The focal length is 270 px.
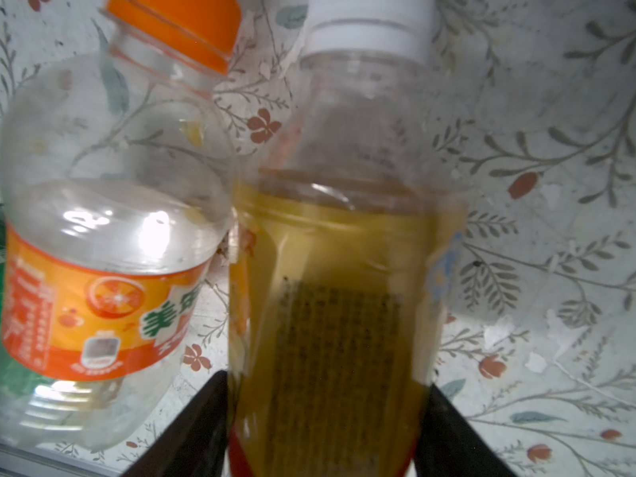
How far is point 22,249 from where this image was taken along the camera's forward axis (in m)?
0.074

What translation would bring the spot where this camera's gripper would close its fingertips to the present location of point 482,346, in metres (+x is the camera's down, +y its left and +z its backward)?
(-0.002, -0.074, -0.027)

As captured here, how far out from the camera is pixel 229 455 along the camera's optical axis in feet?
0.239

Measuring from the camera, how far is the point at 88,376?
89 mm

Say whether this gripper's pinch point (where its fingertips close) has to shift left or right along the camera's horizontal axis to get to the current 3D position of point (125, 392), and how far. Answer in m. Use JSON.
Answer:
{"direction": "left", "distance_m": 0.072}

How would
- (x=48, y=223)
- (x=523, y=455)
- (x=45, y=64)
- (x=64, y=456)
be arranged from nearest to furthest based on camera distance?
(x=48, y=223)
(x=45, y=64)
(x=523, y=455)
(x=64, y=456)

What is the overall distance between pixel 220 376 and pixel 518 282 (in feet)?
0.397

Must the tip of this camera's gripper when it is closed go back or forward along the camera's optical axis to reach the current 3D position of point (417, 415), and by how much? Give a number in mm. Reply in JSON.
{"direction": "back", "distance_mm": 27}

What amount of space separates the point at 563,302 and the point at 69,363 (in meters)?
0.183

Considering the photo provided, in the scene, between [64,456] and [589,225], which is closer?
[589,225]

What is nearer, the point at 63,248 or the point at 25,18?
the point at 63,248

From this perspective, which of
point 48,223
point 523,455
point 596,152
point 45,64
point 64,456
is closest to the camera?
point 48,223

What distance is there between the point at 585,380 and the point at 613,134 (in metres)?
0.100

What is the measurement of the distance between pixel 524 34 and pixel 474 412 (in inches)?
6.04

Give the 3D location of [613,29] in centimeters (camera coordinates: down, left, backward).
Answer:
(-6.2, -9.5, -8.3)

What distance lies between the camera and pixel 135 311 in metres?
0.083

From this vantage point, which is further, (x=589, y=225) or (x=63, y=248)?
(x=589, y=225)

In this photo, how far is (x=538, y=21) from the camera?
8.5 centimetres

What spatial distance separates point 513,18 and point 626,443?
0.606 ft

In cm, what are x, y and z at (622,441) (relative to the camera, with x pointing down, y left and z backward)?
(9.1, -14.6, -12.7)

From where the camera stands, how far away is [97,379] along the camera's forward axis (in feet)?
0.297

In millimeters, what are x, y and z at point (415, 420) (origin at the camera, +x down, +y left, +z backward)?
(43, -25, -69)

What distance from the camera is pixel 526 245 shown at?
10.7 centimetres

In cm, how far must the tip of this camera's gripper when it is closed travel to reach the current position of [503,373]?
9.1

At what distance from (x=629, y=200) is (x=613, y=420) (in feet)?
0.329

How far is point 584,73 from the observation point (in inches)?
3.43

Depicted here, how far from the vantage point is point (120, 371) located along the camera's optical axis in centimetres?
9.2
